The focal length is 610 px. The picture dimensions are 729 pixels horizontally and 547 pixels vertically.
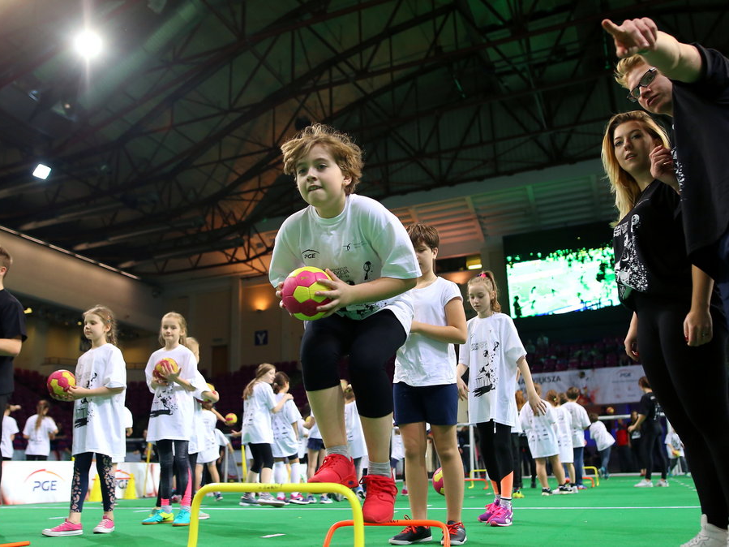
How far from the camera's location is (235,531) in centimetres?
436

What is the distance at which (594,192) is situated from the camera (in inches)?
786

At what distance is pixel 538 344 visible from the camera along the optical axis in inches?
818

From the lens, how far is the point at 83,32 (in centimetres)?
1151

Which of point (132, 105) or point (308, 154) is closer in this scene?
point (308, 154)

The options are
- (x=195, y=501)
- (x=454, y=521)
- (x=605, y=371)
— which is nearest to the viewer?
(x=195, y=501)

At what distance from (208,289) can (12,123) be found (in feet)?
43.2

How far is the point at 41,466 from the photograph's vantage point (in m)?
10.1

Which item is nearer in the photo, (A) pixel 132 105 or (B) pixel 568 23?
(B) pixel 568 23

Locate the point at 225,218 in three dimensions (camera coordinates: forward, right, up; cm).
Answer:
(2151, -490, 193)

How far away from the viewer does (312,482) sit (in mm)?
2050

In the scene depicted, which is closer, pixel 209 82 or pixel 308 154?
pixel 308 154

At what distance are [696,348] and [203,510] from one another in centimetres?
542

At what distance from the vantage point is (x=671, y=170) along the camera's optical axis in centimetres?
243

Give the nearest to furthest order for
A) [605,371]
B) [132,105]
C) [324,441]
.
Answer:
1. [324,441]
2. [132,105]
3. [605,371]

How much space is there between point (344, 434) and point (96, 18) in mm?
11840

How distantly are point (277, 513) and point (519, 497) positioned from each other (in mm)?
3275

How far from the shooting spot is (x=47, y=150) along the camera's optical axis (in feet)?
51.4

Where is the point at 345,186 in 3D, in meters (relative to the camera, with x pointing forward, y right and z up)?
(2.71, -0.08, 0.38)

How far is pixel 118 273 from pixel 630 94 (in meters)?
25.7

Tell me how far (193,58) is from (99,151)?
5.18m

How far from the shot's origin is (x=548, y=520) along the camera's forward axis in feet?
15.2

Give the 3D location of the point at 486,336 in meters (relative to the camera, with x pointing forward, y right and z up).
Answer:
(5.08, 1.00, -0.52)
